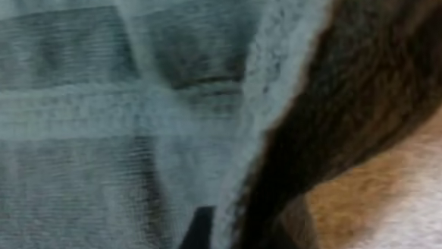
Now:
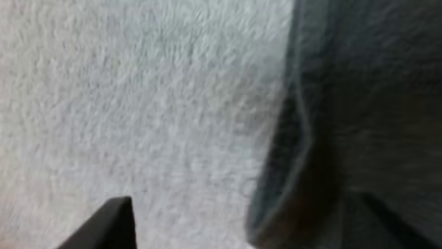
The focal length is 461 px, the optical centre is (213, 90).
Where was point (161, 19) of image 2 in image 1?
out of view
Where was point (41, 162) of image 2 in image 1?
out of view
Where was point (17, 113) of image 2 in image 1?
out of view
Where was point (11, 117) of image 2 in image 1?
out of view
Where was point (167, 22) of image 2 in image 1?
out of view
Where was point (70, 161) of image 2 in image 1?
out of view
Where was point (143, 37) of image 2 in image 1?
out of view
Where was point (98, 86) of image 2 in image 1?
out of view
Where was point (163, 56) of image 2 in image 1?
out of view
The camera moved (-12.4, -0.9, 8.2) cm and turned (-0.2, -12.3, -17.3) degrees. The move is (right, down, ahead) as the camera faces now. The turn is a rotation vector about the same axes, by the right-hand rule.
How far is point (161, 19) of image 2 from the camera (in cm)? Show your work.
In image 1: out of view, so can't triangulate
Depth ≈ 21.6 cm
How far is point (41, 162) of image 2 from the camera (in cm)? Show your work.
In image 1: out of view, so can't triangulate
Depth ≈ 26.9 cm
